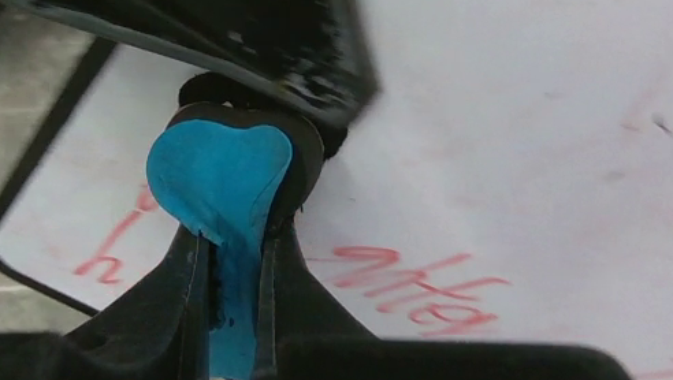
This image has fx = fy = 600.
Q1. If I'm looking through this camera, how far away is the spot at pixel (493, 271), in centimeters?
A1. That's 16.9 cm.

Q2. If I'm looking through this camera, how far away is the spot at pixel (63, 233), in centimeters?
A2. It's about 17.6 cm away.

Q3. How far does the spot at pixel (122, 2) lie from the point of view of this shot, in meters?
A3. 0.100 m from the camera.

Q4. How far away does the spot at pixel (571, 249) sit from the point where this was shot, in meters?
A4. I'd estimate 0.161 m.

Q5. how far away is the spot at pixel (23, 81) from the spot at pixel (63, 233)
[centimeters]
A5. Somewhere around 10.3 cm.

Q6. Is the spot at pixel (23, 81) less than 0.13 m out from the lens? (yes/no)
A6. No

